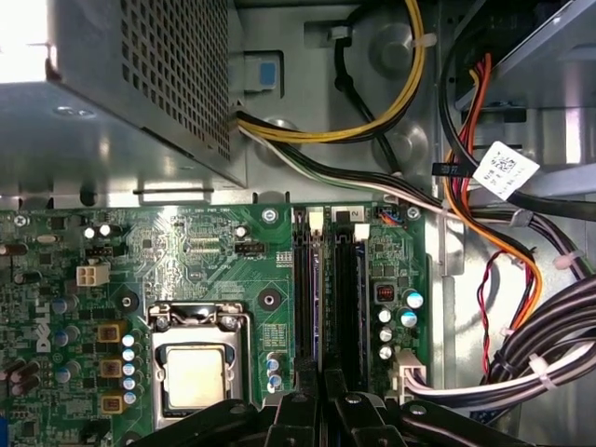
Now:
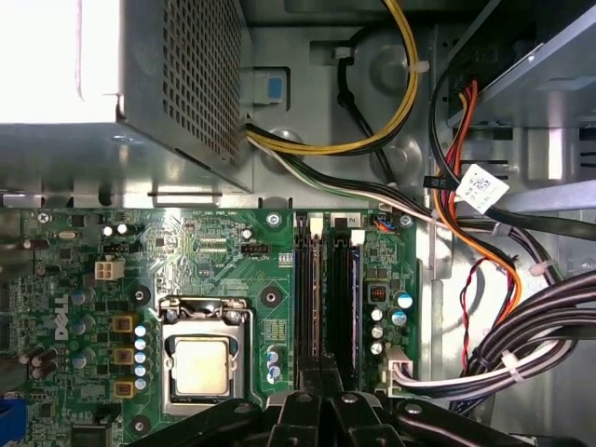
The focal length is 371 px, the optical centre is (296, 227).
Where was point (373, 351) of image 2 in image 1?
[382, 356]
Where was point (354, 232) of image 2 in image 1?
[357, 226]
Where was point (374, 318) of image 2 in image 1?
[382, 319]
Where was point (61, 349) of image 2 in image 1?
[44, 362]
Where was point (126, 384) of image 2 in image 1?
[114, 398]
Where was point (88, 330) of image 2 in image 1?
[72, 340]
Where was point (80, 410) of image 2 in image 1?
[66, 427]
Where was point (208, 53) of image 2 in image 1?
[185, 22]
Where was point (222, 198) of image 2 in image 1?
[213, 194]
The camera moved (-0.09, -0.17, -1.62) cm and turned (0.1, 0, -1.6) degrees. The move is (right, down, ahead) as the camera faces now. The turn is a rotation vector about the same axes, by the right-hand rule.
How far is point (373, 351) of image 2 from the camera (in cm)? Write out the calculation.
In image 1: (382, 356)
Lens distortion: small
Corrected for the turn = (382, 356) rotated by (-0.1, 0, 1.6) degrees = (378, 359)
Shift in y = 359 - 351 = 8 px, too small to triangulate
Depth by eye ≈ 19.2 cm
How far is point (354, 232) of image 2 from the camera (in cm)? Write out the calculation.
In image 1: (357, 226)
Lens distortion: small
Corrected for the turn = (357, 226) rotated by (-0.1, 0, 1.6) degrees = (357, 228)
Shift in y = 228 - 232 = -4 px, too small to triangulate
Depth by eye ≈ 18.6 cm
